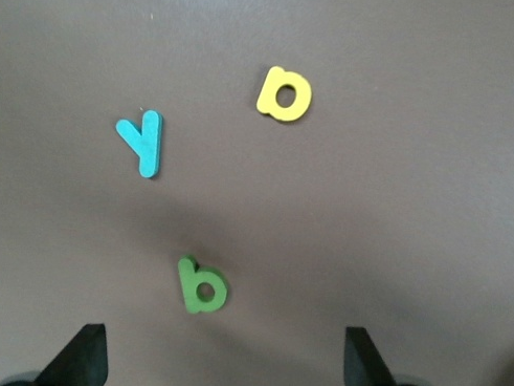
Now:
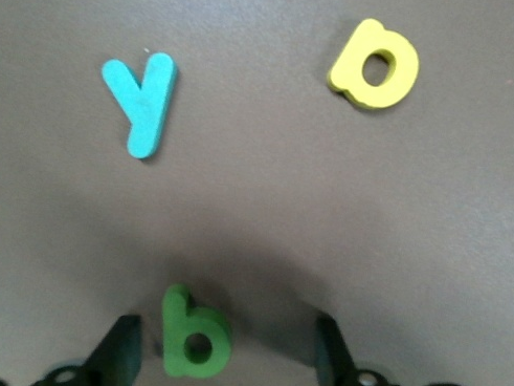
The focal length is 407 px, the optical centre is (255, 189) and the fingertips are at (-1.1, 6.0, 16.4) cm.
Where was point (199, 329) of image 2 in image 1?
[204, 279]
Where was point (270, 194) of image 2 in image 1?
[235, 186]
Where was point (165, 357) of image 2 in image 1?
[186, 301]
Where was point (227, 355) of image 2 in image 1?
[225, 293]
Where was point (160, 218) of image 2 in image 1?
[167, 213]
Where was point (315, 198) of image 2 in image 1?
[264, 184]
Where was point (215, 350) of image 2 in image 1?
[216, 292]
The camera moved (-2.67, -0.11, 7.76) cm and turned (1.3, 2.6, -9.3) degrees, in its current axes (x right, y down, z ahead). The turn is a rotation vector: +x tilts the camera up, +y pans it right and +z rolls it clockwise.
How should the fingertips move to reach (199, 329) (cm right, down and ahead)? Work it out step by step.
In image 1: (204, 279)
Lens distortion: small
With the camera's turn undone = (204, 279) rotated by (-1.3, -2.6, 9.3) degrees = (170, 278)
Shift in y = 278 − 329 = -51 px
Pixels from centre = 278 − 189 = 89 px
Depth = (focal length × move down − pixels from centre × move ahead) ÷ shift = (407 × (-0.11) − 89 × 7.76) ÷ (-51) = (-44.77 − 690.64) ÷ (-51) = -735.41 ÷ (-51) = 14.4 cm
Right of the camera = (x − centre x) × depth ÷ focal length = (199 − 255) × 14.4 ÷ 407 = -2.0 cm
Down from the camera = (y − centre y) × depth ÷ focal length = (329 − 189) × 14.4 ÷ 407 = 5.0 cm
From the fingertips = (right, down, depth) − fingertips = (-2.0, 5.0, 14.4) − (-1.1, 6.0, 16.4) = (-0.9, -1.0, -2.0) cm
Would closing now pinch that exact spot? maybe
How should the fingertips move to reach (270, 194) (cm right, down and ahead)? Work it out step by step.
In image 1: (235, 186)
Lens distortion: small
With the camera's turn undone = (235, 186) rotated by (-1.3, -2.6, 9.3) degrees = (217, 190)
Shift in x = 217 − 270 = -53 px
Pixels from centre = 217 − 255 = -38 px
Depth = (focal length × move right − pixels from centre × move ahead) ÷ shift = (407 × (-2.67) − (-38) × 7.76) ÷ (-53) = (-1086.69 − (-294.88)) ÷ (-53) = -791.81 ÷ (-53) = 14.9 cm
Right of the camera = (x − centre x) × depth ÷ focal length = (270 − 255) × 14.9 ÷ 407 = 0.5 cm
Down from the camera = (y − centre y) × depth ÷ focal length = (194 − 189) × 14.9 ÷ 407 = 0.2 cm
From the fingertips = (right, down, depth) − fingertips = (0.5, 0.2, 14.9) − (-1.1, 6.0, 16.4) = (1.6, -5.8, -1.5) cm
Would closing now pinch that exact spot? no
